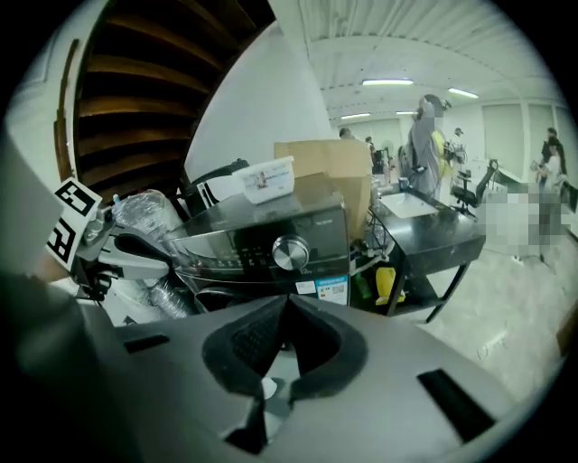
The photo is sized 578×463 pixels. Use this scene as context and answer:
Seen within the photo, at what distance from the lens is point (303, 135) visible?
1.167 metres

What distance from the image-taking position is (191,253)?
0.302m

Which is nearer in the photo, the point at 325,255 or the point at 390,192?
the point at 325,255

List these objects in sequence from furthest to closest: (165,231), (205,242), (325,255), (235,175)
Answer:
(165,231), (235,175), (205,242), (325,255)

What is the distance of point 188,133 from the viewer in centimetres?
114.0

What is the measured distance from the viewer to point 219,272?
0.304m

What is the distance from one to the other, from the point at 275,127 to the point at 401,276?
1.496m

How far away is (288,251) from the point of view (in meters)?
0.220

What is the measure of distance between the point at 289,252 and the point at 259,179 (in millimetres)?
216

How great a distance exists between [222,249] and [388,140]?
6.484 metres

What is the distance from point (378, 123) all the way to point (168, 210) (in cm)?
631.2

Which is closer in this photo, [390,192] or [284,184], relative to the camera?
[284,184]

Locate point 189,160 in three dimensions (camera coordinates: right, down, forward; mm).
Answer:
(-1261, -875, 1391)

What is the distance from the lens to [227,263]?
28.1 centimetres

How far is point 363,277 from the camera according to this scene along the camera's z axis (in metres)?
0.901

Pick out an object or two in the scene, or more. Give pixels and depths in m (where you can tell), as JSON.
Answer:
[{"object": "white tub", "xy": [266, 178], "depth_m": 0.337}, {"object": "dark front-loading washing machine", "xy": [272, 236], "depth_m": 0.232}, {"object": "cardboard box", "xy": [330, 167], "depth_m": 0.679}, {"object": "black table", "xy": [433, 227]}]

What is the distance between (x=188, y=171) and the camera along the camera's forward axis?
58.02 inches

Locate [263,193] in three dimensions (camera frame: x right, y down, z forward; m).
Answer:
(-0.068, -0.095, 0.354)
